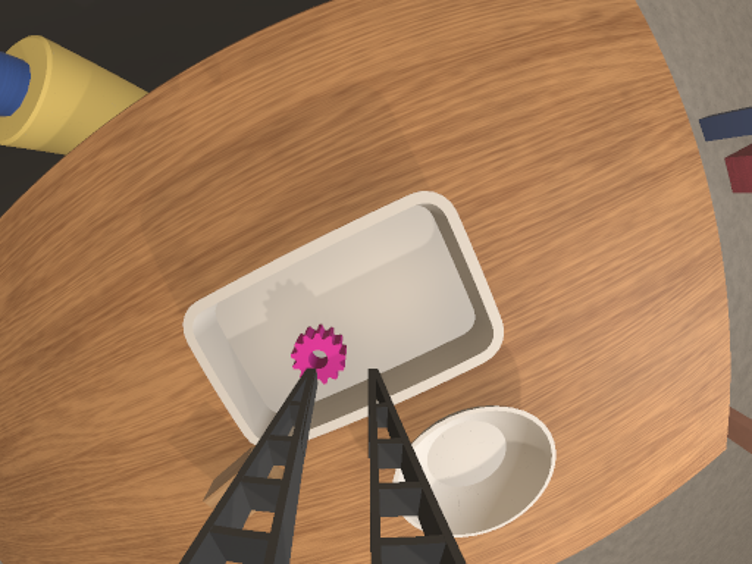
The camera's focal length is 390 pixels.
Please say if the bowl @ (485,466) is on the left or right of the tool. right
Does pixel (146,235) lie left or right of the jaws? left
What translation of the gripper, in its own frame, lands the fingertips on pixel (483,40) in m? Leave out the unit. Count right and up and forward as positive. (+0.084, +0.153, +0.126)
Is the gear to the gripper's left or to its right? left
